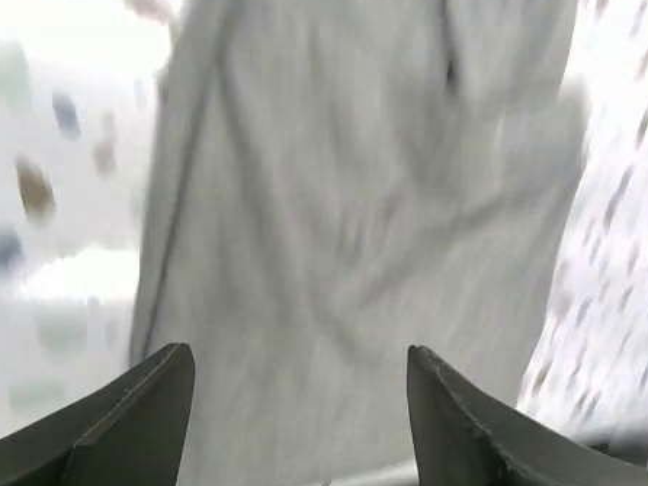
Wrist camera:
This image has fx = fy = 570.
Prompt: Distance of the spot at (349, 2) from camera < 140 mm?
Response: No.

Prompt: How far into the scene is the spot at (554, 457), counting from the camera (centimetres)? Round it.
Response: 8

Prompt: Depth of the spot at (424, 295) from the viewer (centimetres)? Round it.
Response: 32

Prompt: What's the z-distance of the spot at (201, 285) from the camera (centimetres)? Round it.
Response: 25

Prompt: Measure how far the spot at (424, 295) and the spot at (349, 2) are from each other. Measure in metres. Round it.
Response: 0.16

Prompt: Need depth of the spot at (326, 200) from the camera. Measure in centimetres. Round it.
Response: 26

